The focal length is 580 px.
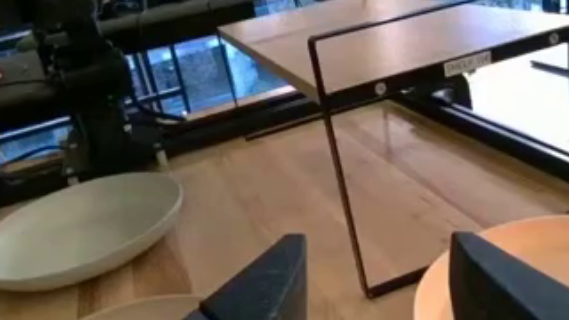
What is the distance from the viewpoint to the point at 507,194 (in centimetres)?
48.2

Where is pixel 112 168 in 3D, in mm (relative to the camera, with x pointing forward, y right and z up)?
(725, -208, -10)

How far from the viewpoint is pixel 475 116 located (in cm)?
62.2

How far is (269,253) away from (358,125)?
636 mm

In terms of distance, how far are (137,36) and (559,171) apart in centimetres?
83.5

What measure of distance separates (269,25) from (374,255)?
1.036 ft

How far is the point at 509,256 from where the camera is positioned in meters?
0.089

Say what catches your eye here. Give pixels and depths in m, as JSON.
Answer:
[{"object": "off-white plate", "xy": [77, 228], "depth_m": 0.606}, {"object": "shelf", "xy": [406, 40], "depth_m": 0.432}]

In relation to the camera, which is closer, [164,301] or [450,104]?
[164,301]

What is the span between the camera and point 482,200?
482 mm

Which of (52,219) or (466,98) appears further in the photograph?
(466,98)

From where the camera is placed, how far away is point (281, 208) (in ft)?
1.805

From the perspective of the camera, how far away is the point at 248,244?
1.648ft

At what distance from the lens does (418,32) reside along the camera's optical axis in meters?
0.442

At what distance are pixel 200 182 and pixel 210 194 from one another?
0.044 meters

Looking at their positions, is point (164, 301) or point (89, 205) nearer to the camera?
point (164, 301)

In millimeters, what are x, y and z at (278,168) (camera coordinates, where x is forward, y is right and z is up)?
(648, -5, -9)

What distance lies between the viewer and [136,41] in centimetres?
110.3
